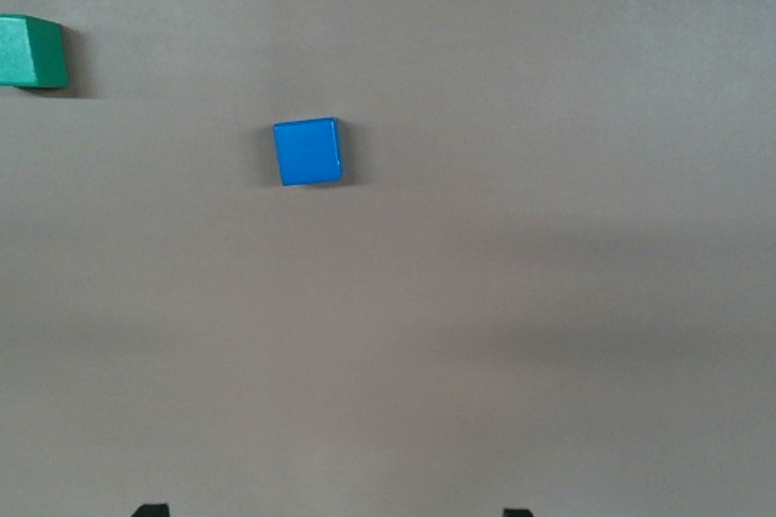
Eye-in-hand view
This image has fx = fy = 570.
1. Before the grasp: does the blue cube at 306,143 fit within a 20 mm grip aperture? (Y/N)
N.
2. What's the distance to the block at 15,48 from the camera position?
Roughly 420 mm from the viewpoint.
